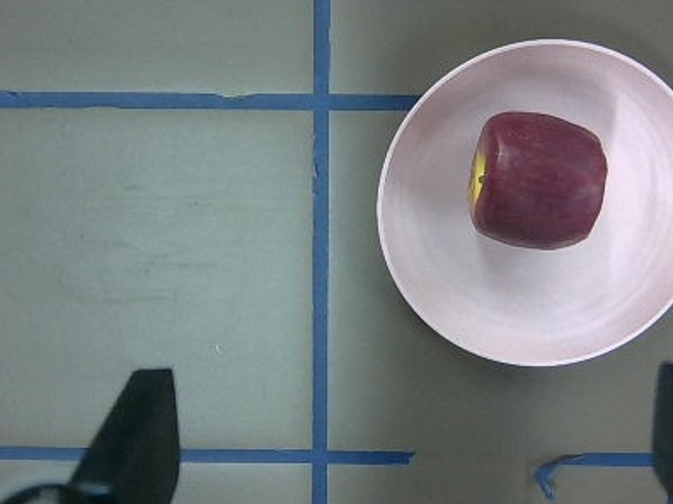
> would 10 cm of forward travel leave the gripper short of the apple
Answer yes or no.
yes
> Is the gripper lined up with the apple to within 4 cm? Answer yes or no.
no
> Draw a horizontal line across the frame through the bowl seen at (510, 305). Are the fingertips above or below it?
The fingertips appear below the bowl seen at (510, 305) in the frame.
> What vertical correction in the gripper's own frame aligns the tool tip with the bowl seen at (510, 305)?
Shift 10.4 cm down.
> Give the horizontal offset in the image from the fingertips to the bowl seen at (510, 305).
That's 7.9 cm right.
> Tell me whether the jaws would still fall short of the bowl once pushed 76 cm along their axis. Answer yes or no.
no
